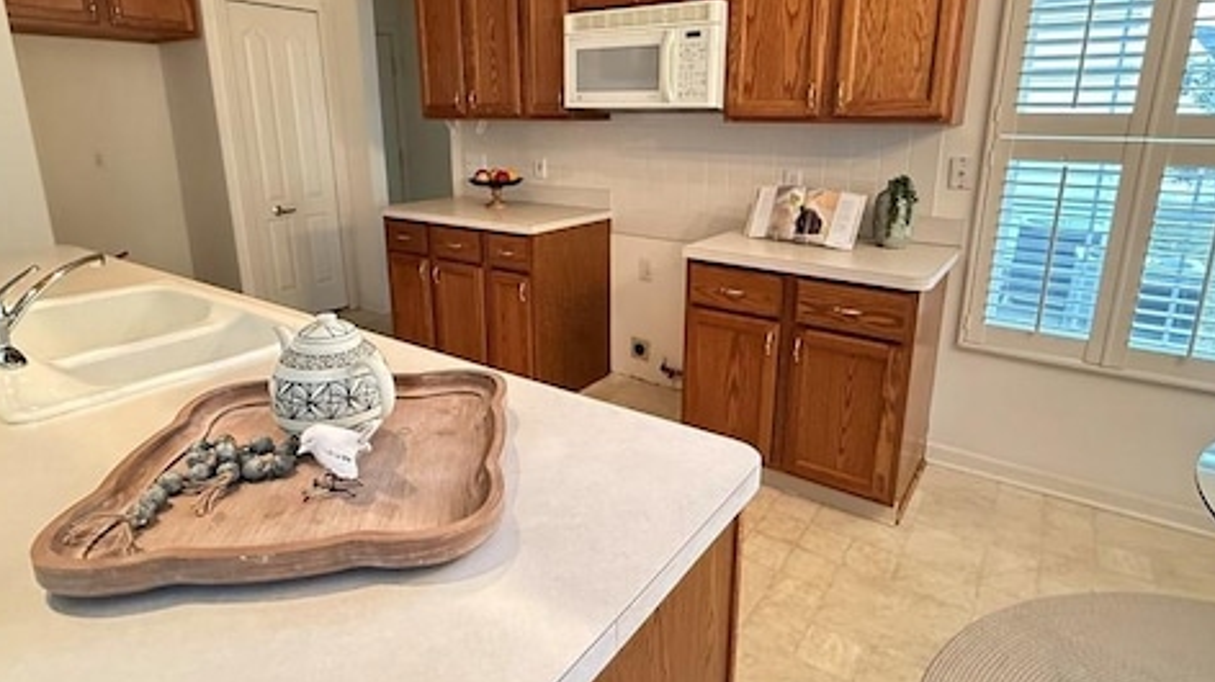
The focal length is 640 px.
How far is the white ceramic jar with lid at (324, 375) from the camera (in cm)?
78.5
